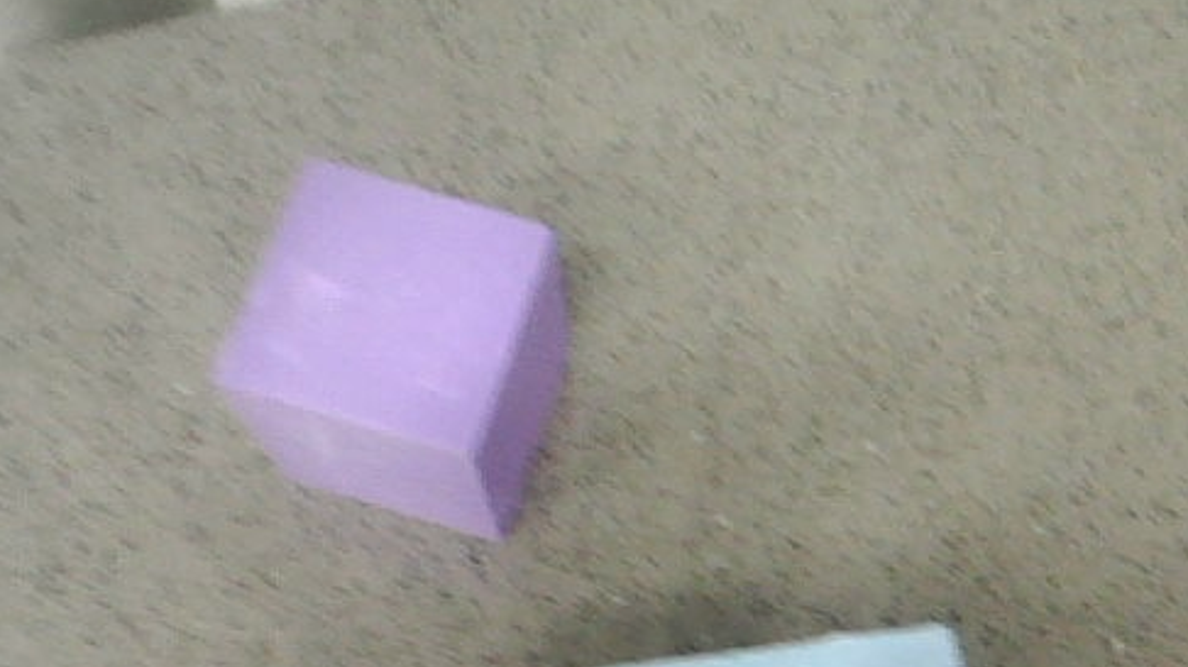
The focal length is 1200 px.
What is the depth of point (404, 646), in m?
0.303
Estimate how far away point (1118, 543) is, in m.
0.323
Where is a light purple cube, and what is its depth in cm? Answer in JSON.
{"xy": [392, 360], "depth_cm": 26.2}
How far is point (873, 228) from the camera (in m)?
0.352
